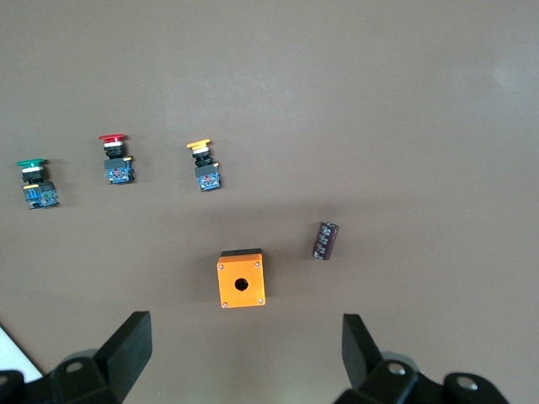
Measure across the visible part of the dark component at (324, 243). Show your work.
Physical span ≈ 6.5 cm
Opposite edges: (320, 259), (330, 223)
Span in the image = √((330 − 320)² + (259 − 223)²) = 37 px
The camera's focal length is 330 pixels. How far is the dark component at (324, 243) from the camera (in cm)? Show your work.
Depth = focal length × physical span ÷ span in the image = 330 × 6.5 ÷ 37 = 58.0 cm
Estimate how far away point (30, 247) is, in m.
0.57
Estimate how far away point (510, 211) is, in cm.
57.9
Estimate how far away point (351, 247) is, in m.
0.58
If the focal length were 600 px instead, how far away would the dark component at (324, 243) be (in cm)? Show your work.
Depth = focal length × physical span ÷ span in the image = 600 × 6.5 ÷ 37 = 105.4 cm
